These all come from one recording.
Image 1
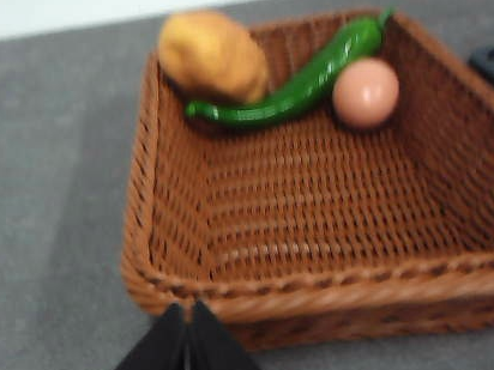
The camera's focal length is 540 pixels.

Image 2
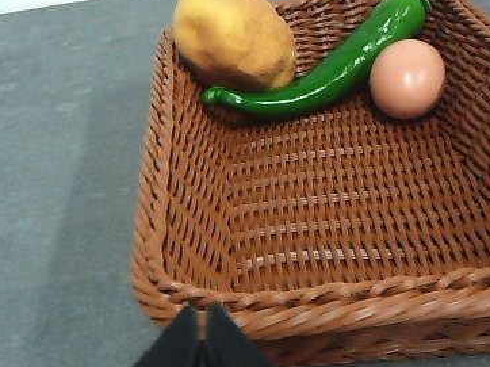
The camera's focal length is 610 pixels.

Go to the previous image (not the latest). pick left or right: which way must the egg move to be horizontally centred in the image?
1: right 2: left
2: left

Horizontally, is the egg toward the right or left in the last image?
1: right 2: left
1: right

